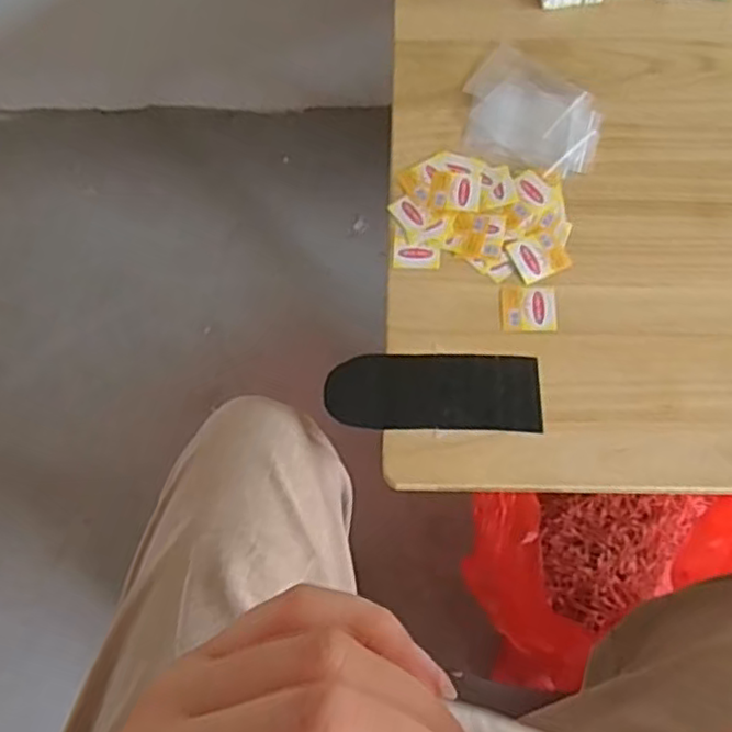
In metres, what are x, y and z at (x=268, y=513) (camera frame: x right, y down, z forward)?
(-0.071, 0.108, 0.534)

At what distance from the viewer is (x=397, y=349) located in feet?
1.947

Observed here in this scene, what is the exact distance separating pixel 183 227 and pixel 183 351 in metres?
0.222

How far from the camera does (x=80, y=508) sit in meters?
1.122

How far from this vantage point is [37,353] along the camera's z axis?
116.4 centimetres

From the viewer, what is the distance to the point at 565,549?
0.922 meters

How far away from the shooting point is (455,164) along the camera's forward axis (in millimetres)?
650

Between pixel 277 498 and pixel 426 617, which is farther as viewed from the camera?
pixel 426 617

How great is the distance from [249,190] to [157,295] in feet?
0.787

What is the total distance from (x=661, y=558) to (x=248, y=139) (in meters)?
0.930

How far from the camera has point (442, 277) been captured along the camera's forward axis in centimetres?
61.4

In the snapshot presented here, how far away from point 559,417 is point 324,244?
707mm

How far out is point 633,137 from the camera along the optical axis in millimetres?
654

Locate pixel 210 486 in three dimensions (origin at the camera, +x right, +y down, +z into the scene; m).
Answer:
(-0.114, 0.089, 0.538)

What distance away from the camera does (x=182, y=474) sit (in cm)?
56.8

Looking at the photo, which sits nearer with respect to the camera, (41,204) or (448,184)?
(448,184)

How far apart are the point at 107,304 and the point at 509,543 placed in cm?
76.7

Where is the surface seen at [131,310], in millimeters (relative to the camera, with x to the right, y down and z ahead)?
(-377, -89, 1188)

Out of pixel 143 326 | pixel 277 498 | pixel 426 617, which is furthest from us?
pixel 143 326

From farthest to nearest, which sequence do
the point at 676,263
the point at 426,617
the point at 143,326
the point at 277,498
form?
the point at 143,326, the point at 426,617, the point at 676,263, the point at 277,498

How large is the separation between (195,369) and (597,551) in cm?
65.7

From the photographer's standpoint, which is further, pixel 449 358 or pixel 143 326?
pixel 143 326

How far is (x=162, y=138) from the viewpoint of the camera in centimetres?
129.2
